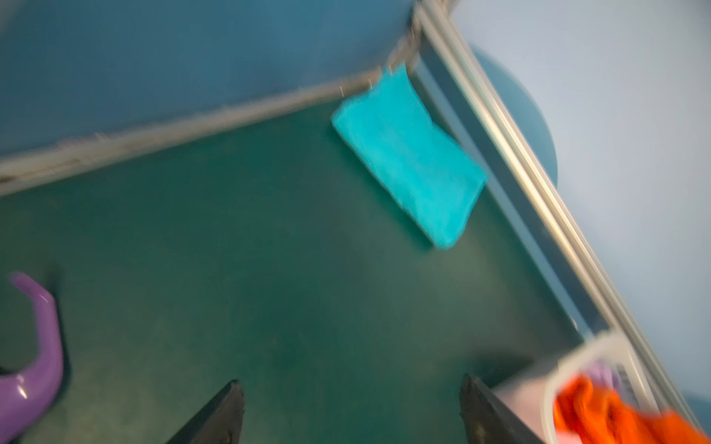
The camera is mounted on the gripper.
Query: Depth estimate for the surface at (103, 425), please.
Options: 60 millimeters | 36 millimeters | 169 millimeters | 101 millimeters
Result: 169 millimeters
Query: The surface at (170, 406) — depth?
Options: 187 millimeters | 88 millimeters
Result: 187 millimeters
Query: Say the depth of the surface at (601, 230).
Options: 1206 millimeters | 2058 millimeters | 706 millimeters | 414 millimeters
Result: 414 millimeters
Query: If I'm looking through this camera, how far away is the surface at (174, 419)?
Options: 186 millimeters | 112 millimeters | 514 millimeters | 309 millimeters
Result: 186 millimeters
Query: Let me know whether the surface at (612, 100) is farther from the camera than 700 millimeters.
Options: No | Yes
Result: No
